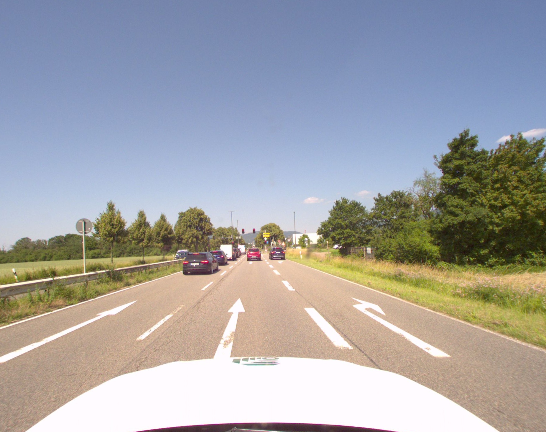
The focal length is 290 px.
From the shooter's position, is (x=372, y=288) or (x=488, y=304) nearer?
(x=488, y=304)

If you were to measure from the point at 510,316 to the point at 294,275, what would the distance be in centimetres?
1047

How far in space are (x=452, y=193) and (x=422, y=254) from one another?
16.9ft

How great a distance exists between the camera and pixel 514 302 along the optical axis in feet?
24.2

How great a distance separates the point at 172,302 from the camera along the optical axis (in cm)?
804

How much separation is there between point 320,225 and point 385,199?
11.2m

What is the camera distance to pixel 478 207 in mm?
22294

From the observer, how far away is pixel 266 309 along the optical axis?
22.8 ft

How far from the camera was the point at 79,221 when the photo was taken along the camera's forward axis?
10.3m

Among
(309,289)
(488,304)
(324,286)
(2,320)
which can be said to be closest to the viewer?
(2,320)

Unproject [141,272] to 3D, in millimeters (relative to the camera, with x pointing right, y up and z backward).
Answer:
(-7608, -3215, -15678)

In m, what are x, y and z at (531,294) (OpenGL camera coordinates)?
(6.23, -1.92, -7.27)

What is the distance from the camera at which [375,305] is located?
7.37 metres

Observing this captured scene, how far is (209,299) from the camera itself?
335 inches

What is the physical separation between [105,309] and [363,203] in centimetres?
4188

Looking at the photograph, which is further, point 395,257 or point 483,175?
point 395,257

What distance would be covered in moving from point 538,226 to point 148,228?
51658 mm

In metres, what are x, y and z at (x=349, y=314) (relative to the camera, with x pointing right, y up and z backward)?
(1.68, -2.19, -6.34)

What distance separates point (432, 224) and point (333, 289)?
21.7 metres

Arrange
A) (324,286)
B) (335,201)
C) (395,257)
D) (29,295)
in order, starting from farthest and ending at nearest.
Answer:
(335,201) → (395,257) → (324,286) → (29,295)

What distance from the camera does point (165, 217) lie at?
217ft

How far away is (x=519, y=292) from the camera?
24.9ft

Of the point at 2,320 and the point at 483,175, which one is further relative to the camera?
the point at 483,175
